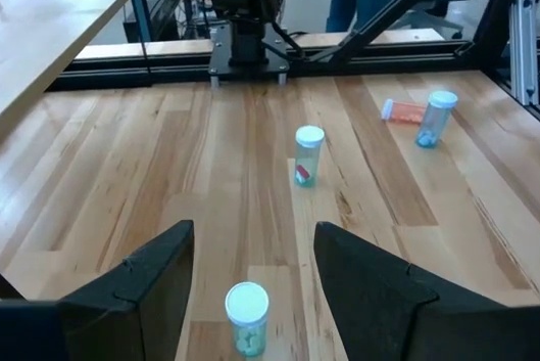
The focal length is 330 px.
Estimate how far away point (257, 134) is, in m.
0.425
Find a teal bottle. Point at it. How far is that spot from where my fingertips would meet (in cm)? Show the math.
Where the fingertips would meet: at (261, 237), depth ~ 11.0 cm
Teal bottle: at (247, 312), depth ~ 19.4 cm
Forward = object depth - fingertip depth = 19.4 - 11.0 = 8.4 cm
Right of the fingertips ~ 0.0 cm
Down from the fingertips ~ 5.9 cm
Total distance = sqrt(forward**2 + right**2 + down**2) = sqrt(8.4**2 + 0.0**2 + 5.9**2) = 10.3 cm
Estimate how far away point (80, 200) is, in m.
0.359
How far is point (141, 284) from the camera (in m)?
0.063
